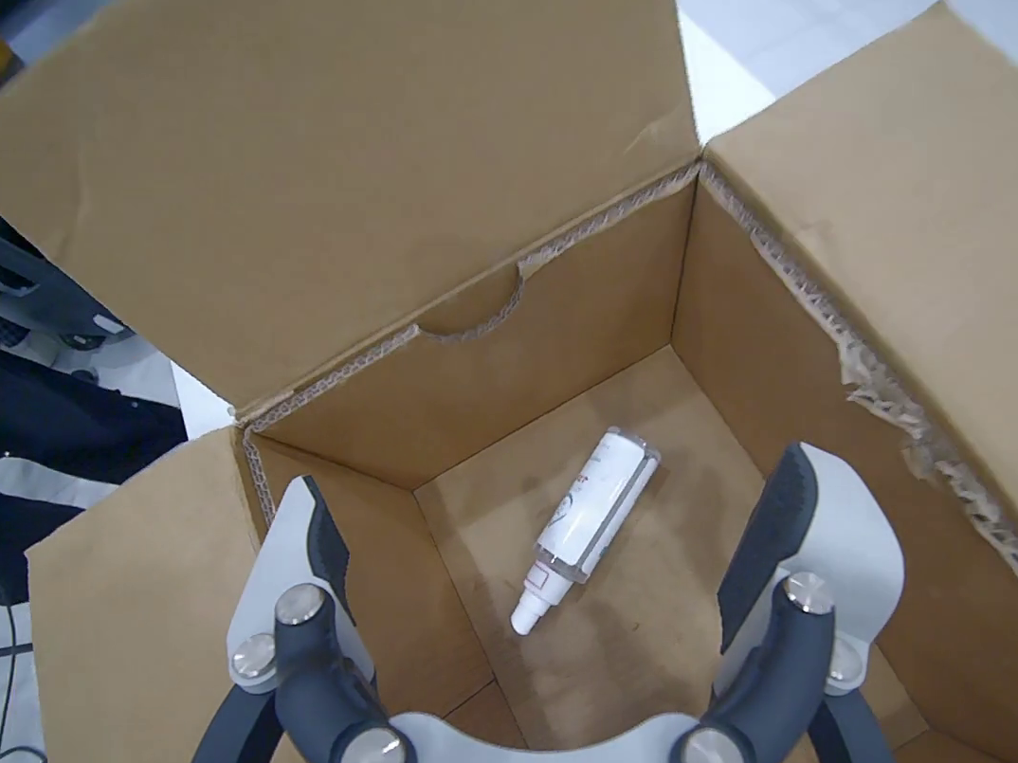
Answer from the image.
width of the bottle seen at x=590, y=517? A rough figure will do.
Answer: 4 cm
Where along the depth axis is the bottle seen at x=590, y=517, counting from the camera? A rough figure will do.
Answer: 27 cm
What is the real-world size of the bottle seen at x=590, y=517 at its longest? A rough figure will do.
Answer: 14 cm
